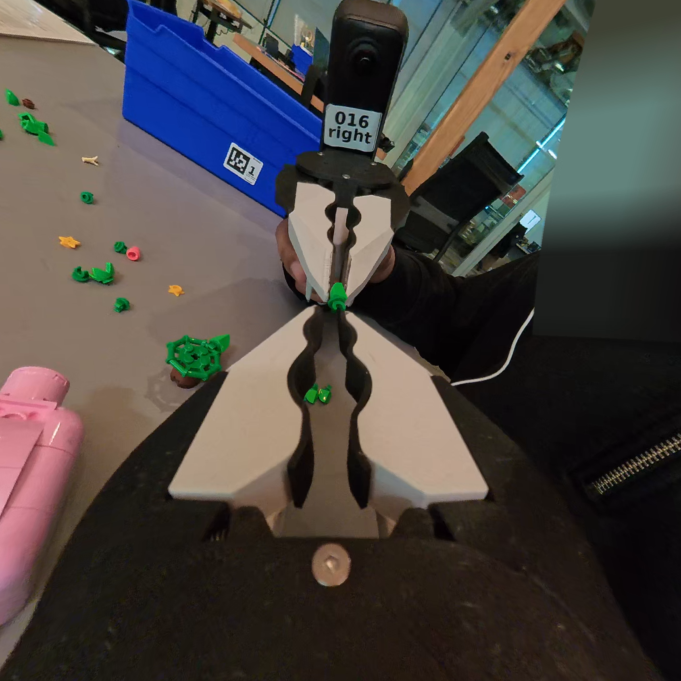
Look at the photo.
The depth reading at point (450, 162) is 1530 mm.
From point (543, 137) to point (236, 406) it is 6597 mm.
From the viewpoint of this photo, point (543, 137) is 5012 mm away.
